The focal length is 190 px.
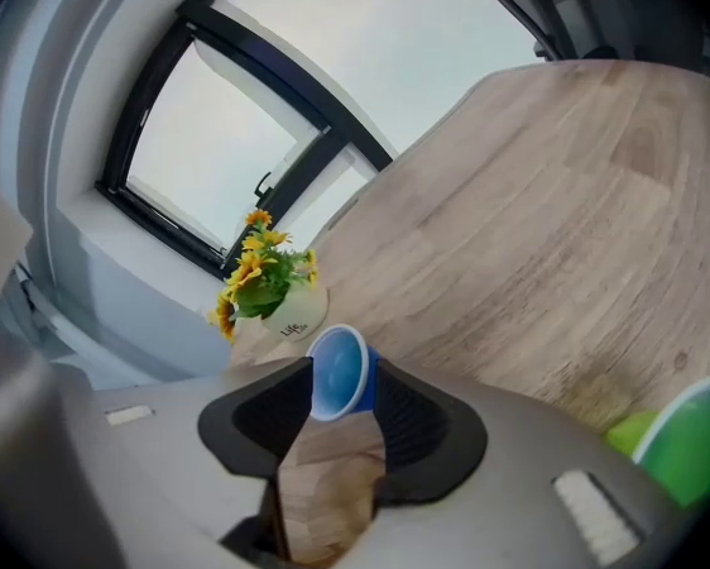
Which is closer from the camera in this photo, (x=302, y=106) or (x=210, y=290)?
(x=302, y=106)

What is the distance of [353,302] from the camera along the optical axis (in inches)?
11.35

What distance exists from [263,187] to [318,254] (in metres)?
0.53

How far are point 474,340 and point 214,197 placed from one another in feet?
3.43

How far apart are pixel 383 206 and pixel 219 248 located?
91.6cm

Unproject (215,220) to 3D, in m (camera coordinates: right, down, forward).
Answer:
(-0.693, -0.306, 0.776)

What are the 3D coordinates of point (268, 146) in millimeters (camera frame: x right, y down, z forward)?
(-360, -574, 629)

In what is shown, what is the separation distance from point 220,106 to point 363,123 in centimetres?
59.8

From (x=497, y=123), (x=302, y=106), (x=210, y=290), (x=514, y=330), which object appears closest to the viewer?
(x=514, y=330)

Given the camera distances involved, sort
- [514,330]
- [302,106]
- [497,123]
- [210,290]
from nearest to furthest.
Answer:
[514,330]
[497,123]
[302,106]
[210,290]

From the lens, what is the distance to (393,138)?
658 mm

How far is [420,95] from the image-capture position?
547 millimetres

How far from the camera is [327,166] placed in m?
0.70

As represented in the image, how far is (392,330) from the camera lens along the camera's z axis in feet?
0.70

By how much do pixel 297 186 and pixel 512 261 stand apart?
2.554 feet

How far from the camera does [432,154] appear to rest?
0.33 metres

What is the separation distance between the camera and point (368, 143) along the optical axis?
0.61 m

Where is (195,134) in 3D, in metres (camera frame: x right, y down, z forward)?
(-0.674, -0.620, 0.504)

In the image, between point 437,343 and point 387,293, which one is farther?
point 387,293

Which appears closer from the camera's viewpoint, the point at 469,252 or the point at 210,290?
the point at 469,252

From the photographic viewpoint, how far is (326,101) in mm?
488

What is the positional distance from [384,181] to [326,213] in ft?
1.53

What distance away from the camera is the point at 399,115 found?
0.60 metres
